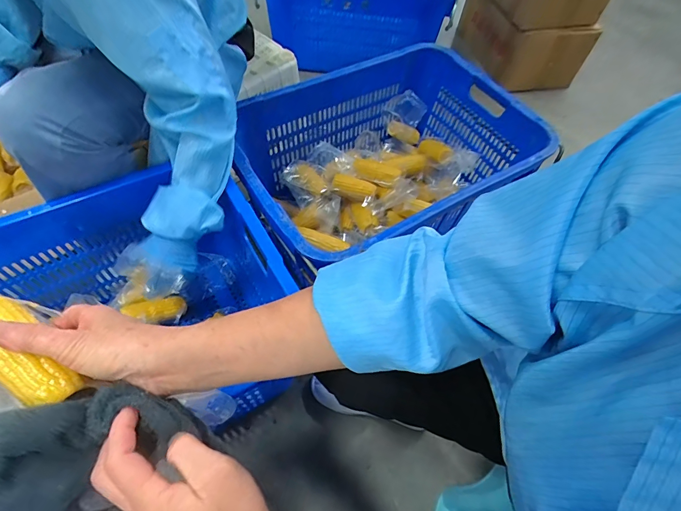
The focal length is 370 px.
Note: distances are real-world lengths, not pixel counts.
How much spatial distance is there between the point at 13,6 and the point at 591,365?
3.444ft

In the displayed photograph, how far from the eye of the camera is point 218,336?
11.50 inches

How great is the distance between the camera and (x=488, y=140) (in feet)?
3.102

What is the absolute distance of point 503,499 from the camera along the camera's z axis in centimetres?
50.4

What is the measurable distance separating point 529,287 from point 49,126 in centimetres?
61.7

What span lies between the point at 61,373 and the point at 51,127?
0.397m

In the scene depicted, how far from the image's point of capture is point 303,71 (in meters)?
1.411

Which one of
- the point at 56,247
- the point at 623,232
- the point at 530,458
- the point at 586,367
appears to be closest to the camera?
the point at 623,232

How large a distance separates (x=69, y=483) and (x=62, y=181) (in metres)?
0.478

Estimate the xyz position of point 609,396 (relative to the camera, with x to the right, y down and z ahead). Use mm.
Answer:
(152, 80, 209)

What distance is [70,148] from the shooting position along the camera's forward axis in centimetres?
53.0

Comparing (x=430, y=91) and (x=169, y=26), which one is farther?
(x=430, y=91)

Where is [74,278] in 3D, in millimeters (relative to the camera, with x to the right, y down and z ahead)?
(-510, 44, 710)

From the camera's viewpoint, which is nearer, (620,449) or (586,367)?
(620,449)

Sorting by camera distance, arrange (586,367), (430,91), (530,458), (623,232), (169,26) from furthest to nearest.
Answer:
(430,91)
(169,26)
(530,458)
(586,367)
(623,232)

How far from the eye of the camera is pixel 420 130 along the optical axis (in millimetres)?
1102

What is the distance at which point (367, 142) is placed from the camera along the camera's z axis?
1040mm

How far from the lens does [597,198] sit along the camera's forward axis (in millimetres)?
207

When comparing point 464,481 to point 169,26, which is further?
point 464,481

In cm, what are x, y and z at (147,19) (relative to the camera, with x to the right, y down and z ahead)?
(-24.8, -30.3, 47.6)

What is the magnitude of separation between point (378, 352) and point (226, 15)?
70.1 cm

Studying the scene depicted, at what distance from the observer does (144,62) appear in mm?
497

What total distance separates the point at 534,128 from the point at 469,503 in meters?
0.737
